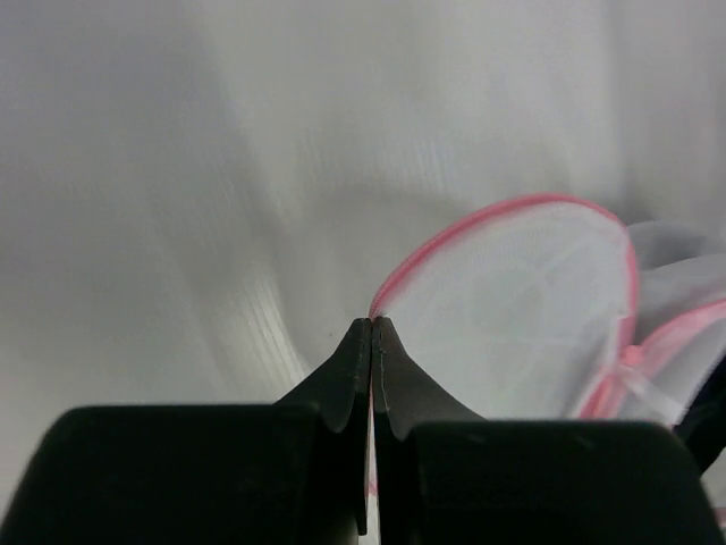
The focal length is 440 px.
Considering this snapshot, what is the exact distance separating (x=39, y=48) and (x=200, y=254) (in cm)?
10.9

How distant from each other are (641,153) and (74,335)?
0.362 metres

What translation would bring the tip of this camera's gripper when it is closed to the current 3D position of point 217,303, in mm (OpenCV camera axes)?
(-80, -3, 82)

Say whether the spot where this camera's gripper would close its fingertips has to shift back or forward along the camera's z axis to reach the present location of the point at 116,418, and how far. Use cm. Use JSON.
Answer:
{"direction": "back", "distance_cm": 11.5}

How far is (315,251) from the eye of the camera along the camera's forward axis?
0.798 feet

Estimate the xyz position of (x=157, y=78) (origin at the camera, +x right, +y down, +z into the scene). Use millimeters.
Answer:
(-98, -90, 203)

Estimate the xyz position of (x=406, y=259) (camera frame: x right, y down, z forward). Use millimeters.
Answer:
(22, -8, 255)

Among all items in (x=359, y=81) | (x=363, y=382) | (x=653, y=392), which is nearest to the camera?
(x=363, y=382)

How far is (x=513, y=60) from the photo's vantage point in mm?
250

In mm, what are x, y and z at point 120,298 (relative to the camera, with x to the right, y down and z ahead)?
(-122, 12, 216)

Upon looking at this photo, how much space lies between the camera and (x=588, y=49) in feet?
0.896

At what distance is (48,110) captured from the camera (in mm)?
193

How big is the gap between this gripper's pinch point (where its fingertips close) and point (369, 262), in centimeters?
10.8

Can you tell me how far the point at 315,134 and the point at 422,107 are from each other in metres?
0.061

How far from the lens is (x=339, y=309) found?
0.835ft

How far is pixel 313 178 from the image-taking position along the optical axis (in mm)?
235

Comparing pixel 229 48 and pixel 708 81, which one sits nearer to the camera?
pixel 229 48

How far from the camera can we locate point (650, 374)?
0.866 ft

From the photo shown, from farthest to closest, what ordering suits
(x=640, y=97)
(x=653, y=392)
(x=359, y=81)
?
(x=640, y=97) → (x=653, y=392) → (x=359, y=81)

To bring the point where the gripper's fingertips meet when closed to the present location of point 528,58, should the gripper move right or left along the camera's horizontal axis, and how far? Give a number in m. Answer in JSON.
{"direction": "right", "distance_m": 0.091}

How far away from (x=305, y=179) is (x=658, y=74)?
0.251m

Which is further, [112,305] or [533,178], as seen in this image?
[533,178]

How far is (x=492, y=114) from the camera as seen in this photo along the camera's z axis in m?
0.255

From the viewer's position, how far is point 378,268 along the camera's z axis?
25.7 cm

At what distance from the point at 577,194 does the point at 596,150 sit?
0.031 meters

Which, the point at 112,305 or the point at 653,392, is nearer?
the point at 112,305

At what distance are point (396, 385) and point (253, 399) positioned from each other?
0.182m
